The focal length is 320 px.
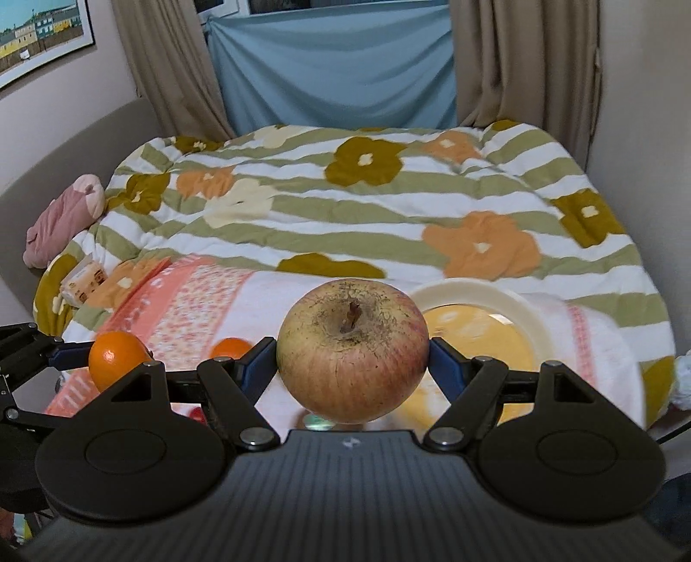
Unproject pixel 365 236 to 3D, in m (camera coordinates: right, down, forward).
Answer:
(0.038, -0.074, 0.759)

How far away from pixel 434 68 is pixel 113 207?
1.421m

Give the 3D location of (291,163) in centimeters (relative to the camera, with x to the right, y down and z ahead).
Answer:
(-20.2, -36.2, 107.0)

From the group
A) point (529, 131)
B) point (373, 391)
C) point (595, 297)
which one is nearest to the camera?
point (373, 391)

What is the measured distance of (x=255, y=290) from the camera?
43.6 centimetres

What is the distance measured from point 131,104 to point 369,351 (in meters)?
1.724

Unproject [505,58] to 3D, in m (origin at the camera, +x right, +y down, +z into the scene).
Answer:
(0.544, -0.727, 0.848)

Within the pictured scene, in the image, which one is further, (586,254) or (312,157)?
(312,157)

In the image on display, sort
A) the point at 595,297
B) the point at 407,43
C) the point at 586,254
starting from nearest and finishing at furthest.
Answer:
the point at 595,297, the point at 586,254, the point at 407,43

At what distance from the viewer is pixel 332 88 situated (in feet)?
4.416

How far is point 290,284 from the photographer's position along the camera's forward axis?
0.438 m

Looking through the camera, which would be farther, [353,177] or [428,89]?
[428,89]

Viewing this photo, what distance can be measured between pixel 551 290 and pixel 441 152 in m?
0.613

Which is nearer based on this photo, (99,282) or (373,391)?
(373,391)

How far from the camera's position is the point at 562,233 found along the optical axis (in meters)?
0.668

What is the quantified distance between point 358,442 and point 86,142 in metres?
1.532

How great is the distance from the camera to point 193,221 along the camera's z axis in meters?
0.931

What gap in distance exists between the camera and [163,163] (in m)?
1.154

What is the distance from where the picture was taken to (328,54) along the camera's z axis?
4.040 feet

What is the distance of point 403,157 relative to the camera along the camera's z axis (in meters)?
0.906

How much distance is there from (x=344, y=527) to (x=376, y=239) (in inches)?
28.34

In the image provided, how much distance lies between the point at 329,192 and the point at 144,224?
63.9 centimetres

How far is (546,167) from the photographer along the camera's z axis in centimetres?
85.4
